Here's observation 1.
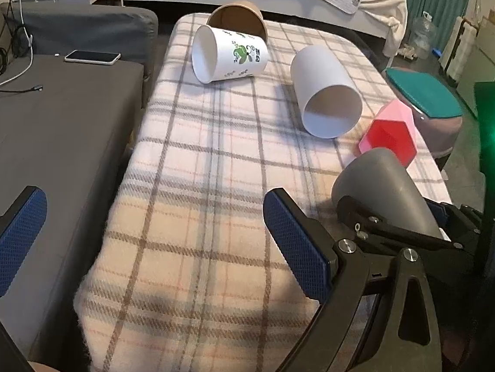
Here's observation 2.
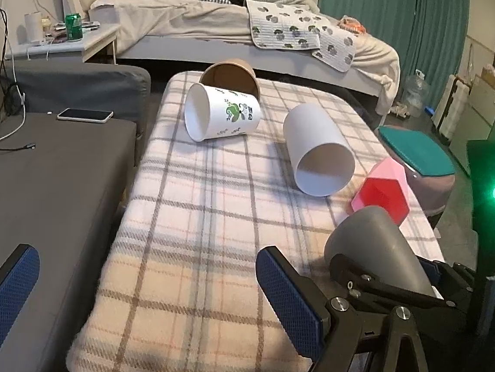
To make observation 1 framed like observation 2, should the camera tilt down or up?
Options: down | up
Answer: up
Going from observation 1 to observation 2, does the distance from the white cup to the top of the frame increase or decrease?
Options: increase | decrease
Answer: increase
